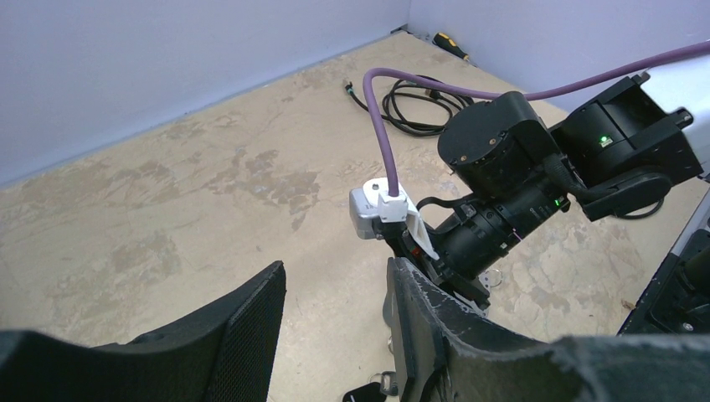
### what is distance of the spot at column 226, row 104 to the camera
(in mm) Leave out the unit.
679

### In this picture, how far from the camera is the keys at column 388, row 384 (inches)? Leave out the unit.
14.5

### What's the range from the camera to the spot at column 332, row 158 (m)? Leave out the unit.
0.589

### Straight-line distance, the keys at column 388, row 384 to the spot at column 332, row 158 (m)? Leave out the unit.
0.349

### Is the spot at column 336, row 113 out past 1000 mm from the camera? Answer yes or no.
no

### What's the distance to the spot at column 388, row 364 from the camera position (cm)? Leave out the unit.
38.3

